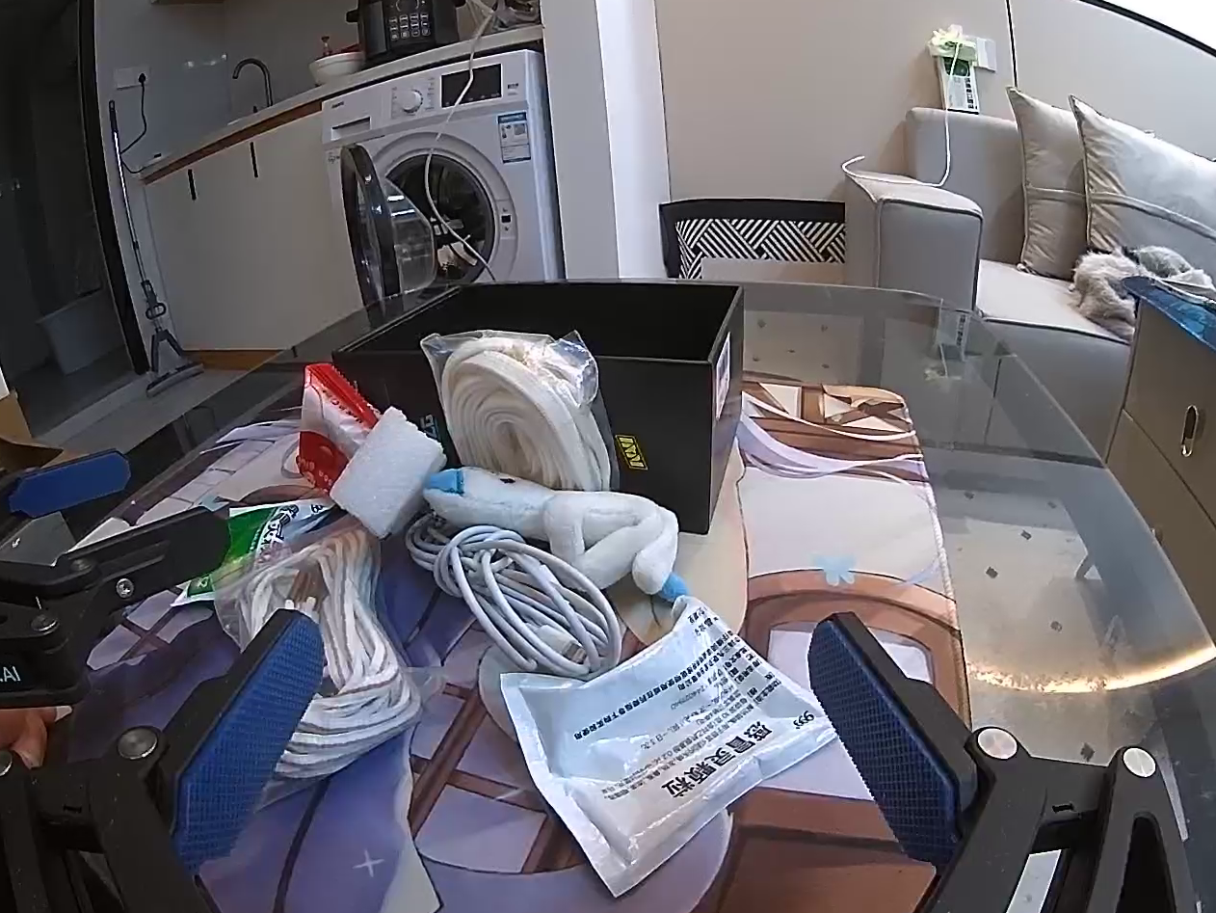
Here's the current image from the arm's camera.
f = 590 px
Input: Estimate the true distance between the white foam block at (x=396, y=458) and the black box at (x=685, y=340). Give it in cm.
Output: roughly 18.7 centimeters
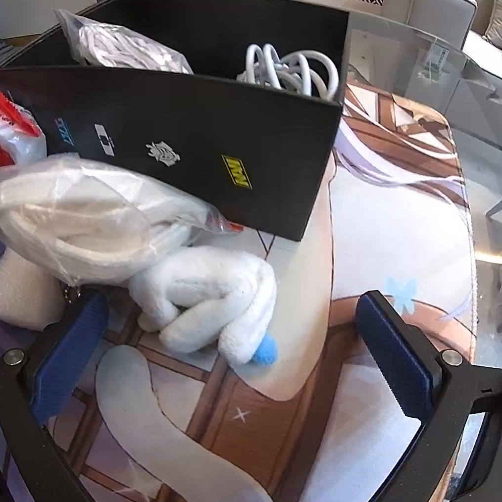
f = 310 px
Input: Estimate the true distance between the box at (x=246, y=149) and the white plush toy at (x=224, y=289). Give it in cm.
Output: roughly 4.8 centimeters
